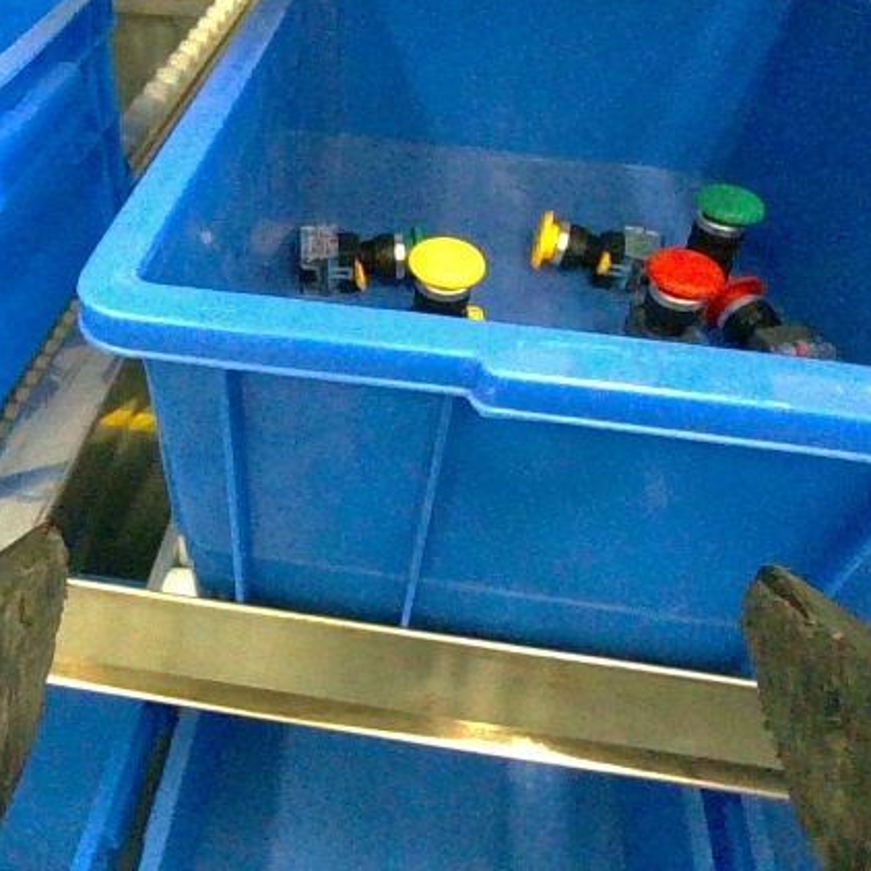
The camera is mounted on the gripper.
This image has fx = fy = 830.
Operator: Looking from the camera, where would a wedge on the red button at column 684, row 273 stop it from drifting sideways into the yellow button at column 444, row 263, left or right?
Robot: left
Operator: Between saying the red button at column 684, row 273 is on the photo's right and saying it is on the photo's left, which is the mistake, the second or the first?
Robot: the second
Operator: From the wrist camera's view, if the gripper slides left, is it moving toward or away from the yellow button at column 444, row 263?
Robot: away from
